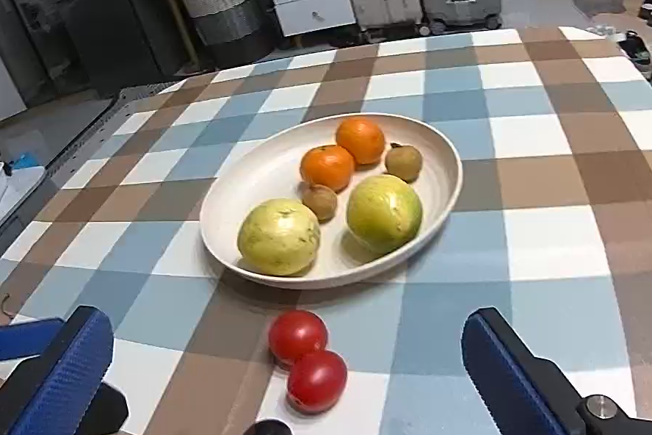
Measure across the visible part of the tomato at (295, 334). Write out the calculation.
Physical span ≈ 3.3 cm
Opposite edges: (268, 349), (322, 321)
Span in pixels = √((322 - 268)² + (349 - 321)²) = 61 px
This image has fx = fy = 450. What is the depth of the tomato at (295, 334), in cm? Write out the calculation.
Depth = focal length × physical span / span in pixels = 450 × 3.3 / 61 = 24.3 cm
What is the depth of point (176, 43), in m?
2.34
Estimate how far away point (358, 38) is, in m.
1.92
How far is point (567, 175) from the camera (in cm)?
29.3
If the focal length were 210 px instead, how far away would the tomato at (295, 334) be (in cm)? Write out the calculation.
Depth = focal length × physical span / span in pixels = 210 × 3.3 / 61 = 11.4 cm
